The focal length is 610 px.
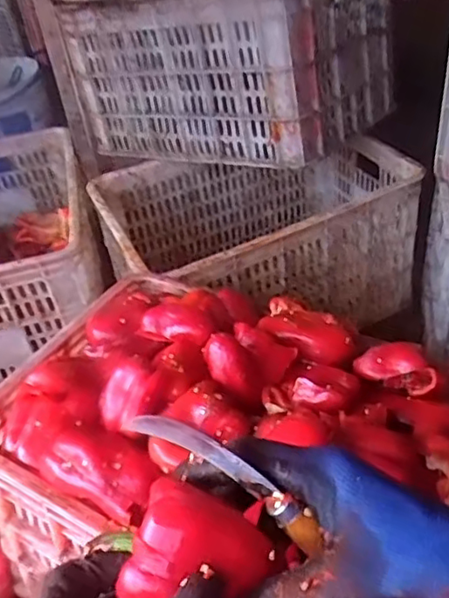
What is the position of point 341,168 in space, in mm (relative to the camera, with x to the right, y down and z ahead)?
(263, -291, 1362)

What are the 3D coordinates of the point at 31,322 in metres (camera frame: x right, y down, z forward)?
(-0.321, 0.040, 1.041)

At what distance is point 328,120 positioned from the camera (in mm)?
1009

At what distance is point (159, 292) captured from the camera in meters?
0.877

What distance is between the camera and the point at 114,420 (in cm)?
61.4

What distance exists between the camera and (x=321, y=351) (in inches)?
26.01

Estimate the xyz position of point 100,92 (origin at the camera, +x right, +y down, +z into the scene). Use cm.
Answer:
(-23.8, -39.8, 120.5)

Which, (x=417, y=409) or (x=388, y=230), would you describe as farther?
(x=388, y=230)

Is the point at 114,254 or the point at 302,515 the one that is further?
the point at 114,254

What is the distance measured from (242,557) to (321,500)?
4.8cm

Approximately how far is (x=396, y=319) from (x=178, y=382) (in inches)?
27.24

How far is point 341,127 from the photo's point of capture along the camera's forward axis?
41.30 inches

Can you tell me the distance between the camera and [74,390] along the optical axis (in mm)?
642

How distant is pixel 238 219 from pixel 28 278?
0.530 metres

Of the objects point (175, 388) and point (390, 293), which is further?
point (390, 293)

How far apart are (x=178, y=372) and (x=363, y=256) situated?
585mm

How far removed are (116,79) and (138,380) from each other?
742 millimetres

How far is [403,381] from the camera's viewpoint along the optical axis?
640 millimetres

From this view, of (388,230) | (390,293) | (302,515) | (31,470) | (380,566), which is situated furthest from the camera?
(390,293)

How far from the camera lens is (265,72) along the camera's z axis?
93.4 cm

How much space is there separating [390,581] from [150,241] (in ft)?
3.510

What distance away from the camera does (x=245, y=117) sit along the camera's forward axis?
100.3cm

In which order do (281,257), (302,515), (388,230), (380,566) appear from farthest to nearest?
1. (388,230)
2. (281,257)
3. (302,515)
4. (380,566)
